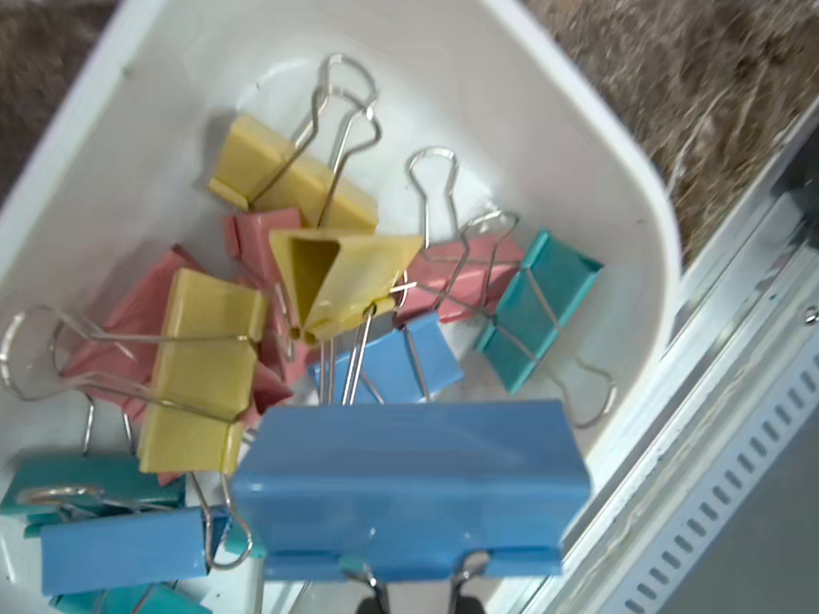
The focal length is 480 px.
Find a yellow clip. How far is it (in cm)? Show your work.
Position in the image: (203, 373)
Edge pixels: (185, 471), (221, 281)
Size in the image = sqrt((221 - 185)^2 + (471 - 281)^2) = 193 px
Actual size: about 5.2 cm
Distance = focal length * actual size / size in the image = 480 * 5.2 / 193 = 12.9 cm
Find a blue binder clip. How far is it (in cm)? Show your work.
Position in the image: (385, 486)
Edge pixels: (238, 496), (590, 488)
Size in the image = sqrt((590 - 238)^2 + (496 - 488)^2) = 352 px
Actual size: about 5.5 cm
Distance = focal length * actual size / size in the image = 480 * 5.5 / 352 = 7.5 cm
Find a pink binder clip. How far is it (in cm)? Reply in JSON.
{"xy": [457, 280], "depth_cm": 17.1}
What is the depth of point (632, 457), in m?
0.246
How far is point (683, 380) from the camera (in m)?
0.243
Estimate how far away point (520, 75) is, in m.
0.125
